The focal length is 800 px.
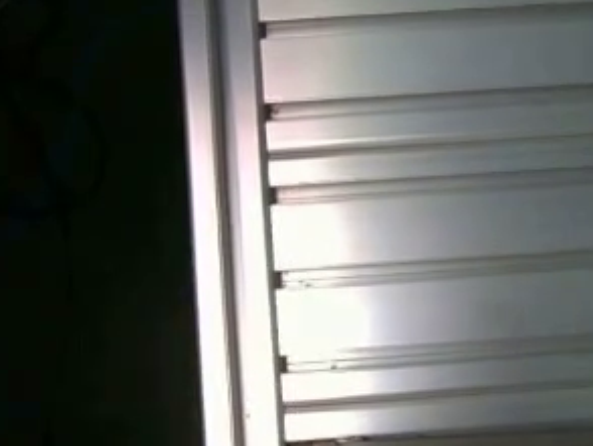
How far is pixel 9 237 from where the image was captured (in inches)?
50.04

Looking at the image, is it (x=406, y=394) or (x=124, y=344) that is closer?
(x=406, y=394)

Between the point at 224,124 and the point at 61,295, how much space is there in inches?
36.38

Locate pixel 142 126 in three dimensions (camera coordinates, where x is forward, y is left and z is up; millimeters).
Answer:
(1277, 226, 142)

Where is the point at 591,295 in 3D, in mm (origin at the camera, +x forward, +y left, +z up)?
(358, -138, -33)

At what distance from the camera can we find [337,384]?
36.8 cm

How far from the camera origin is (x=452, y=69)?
15.07 inches

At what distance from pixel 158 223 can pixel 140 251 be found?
0.164ft

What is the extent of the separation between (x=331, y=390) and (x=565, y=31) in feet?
0.669

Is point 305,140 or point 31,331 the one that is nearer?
point 305,140

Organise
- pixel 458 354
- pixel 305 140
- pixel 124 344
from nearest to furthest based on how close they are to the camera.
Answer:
pixel 458 354 < pixel 305 140 < pixel 124 344

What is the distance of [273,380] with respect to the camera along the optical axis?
372mm

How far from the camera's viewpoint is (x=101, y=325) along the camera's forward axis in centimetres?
123.6

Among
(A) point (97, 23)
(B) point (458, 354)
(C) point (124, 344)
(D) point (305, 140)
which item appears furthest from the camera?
(A) point (97, 23)

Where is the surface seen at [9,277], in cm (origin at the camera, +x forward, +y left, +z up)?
(126.2, 42.0, -8.5)

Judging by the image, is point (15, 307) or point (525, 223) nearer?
point (525, 223)

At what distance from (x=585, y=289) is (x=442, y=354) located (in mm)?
74

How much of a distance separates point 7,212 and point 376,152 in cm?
100.8

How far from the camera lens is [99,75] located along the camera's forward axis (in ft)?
4.255

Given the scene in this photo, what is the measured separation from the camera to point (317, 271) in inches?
14.92

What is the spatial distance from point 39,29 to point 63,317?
439mm

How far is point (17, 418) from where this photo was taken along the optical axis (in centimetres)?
123.0

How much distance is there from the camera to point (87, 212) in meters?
1.265
